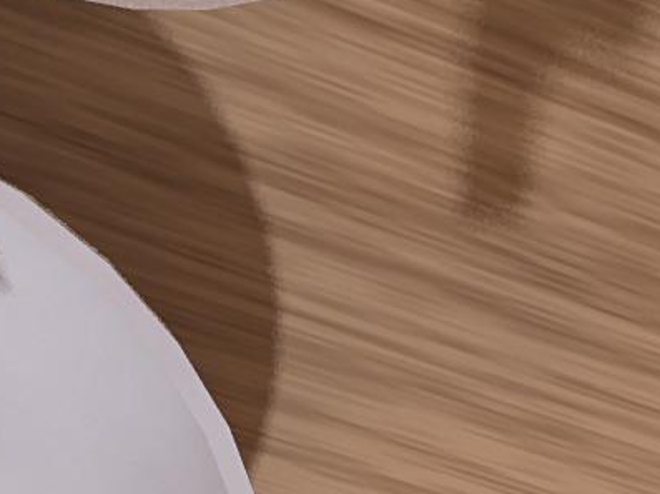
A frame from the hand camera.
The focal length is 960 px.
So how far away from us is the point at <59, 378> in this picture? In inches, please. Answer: 5.9 inches
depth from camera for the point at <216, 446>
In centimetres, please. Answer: 11.7 centimetres
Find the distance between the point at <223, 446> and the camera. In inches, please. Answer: 4.6 inches
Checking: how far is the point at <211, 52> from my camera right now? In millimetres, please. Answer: 145 millimetres
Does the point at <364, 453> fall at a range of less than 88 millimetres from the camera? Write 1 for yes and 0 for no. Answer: 0
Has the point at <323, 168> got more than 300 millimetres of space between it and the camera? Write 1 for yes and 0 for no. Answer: 0
